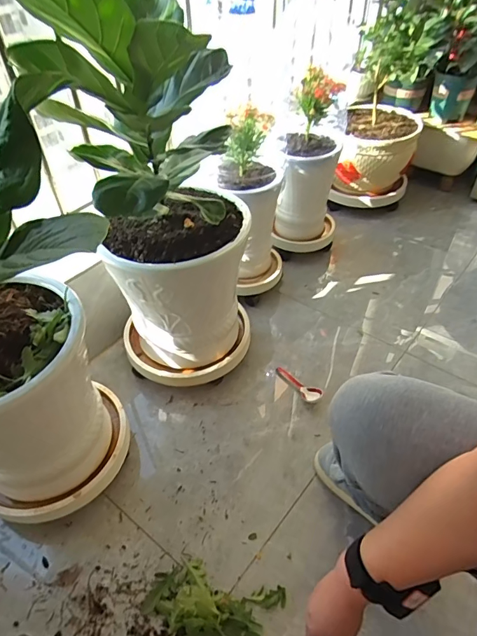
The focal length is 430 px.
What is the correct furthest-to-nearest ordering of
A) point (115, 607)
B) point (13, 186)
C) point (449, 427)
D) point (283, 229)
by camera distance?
1. point (283, 229)
2. point (115, 607)
3. point (13, 186)
4. point (449, 427)

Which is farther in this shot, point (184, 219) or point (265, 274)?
point (265, 274)

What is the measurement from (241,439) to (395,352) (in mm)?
491

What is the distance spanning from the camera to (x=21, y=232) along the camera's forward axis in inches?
21.34

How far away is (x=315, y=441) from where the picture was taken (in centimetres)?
100.5

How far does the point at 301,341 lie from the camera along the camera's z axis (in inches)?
49.64

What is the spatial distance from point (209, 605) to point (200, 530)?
14.1 cm

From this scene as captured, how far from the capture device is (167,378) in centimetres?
107.2

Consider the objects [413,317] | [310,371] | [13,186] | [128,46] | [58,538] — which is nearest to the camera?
[13,186]

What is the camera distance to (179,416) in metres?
1.084

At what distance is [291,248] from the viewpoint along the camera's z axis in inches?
57.50

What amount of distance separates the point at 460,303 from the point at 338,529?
78.7cm

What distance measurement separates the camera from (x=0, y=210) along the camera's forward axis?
623mm

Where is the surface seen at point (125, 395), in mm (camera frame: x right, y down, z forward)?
(-309, 215, 1157)

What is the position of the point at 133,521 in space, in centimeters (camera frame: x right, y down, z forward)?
(-22.5, 43.5, 88.8)

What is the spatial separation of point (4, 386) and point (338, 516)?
2.332 feet

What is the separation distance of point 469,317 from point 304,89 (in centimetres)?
78.8

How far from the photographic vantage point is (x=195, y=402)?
43.29 inches

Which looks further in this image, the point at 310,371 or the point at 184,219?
the point at 310,371

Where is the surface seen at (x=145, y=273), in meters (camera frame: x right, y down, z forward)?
(-0.183, -0.085, 0.851)

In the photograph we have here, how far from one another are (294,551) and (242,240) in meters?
0.652

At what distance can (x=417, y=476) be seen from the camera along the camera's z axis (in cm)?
46.7

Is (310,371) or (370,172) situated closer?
(310,371)
